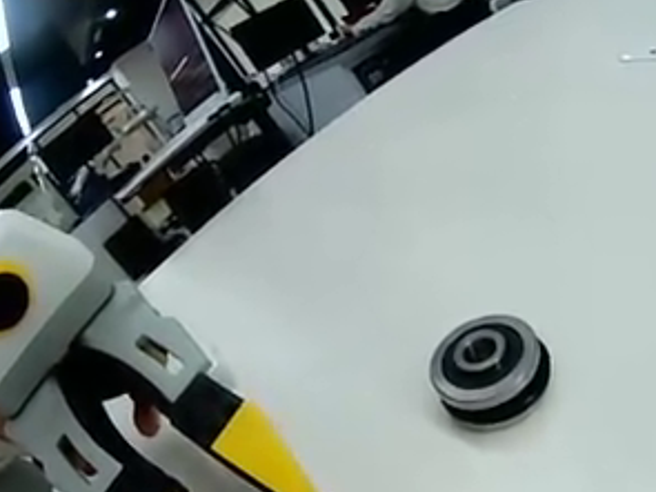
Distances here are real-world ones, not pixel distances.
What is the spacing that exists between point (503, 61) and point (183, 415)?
1.876ft

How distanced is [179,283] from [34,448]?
1.142 ft

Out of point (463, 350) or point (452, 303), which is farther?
point (452, 303)

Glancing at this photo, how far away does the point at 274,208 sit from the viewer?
0.508 metres

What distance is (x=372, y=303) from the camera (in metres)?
0.257

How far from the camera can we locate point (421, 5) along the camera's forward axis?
1.921 m

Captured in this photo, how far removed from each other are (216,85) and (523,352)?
725 millimetres

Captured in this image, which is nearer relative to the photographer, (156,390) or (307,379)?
(156,390)

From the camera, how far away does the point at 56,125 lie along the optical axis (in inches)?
202.87

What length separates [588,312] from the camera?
169mm

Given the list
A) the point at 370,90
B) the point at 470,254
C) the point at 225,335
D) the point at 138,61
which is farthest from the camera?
the point at 138,61

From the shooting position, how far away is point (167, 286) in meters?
0.505

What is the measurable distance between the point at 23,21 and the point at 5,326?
434.7 centimetres

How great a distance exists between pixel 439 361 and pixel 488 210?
5.37 inches

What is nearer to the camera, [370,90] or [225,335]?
[225,335]

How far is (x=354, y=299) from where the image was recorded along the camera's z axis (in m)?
0.270

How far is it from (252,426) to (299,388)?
9.0 cm

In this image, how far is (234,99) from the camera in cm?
74.5

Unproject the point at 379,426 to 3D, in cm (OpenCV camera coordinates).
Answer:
(2.1, 7.2, 18.0)

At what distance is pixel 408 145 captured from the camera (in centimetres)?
45.0

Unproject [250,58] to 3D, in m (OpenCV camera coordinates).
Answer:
(-0.442, -1.137, 2.649)

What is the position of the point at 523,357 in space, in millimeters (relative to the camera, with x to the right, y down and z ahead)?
(66, 35, 146)

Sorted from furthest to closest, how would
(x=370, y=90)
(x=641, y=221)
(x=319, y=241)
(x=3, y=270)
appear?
(x=370, y=90) > (x=319, y=241) > (x=641, y=221) > (x=3, y=270)
